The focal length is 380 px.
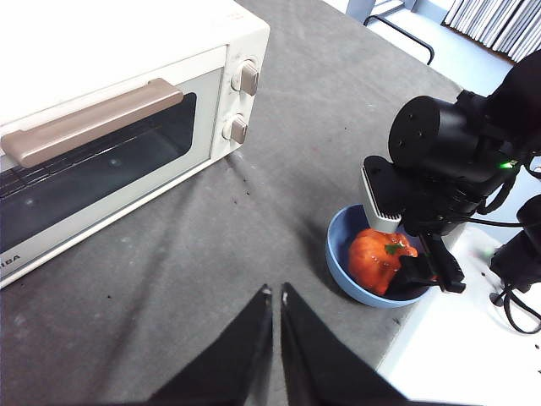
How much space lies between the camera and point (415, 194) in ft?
1.157

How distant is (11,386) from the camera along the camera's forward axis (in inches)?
13.00

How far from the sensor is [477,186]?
1.102ft

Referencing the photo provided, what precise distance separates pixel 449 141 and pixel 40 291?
1.332 ft

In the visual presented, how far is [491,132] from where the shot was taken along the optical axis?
30.6 cm

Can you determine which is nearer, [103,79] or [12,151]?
[12,151]

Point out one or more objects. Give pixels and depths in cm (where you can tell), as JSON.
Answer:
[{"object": "bowl", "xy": [338, 263]}, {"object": "pumpkin", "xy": [379, 258], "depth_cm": 43.9}]

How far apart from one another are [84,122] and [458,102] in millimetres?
298

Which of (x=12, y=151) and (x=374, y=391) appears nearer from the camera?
(x=374, y=391)

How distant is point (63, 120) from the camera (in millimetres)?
278

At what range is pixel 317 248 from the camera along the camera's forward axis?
1.654ft

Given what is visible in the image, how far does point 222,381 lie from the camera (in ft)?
0.230

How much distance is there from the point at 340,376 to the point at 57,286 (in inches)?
15.77

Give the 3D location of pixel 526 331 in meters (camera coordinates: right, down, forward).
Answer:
(0.321, 0.164, 0.495)

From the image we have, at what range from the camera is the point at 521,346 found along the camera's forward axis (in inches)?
19.07

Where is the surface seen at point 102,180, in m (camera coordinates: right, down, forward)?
(-0.169, -0.022, 0.375)

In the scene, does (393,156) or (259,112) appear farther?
(259,112)

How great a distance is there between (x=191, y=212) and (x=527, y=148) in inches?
14.22
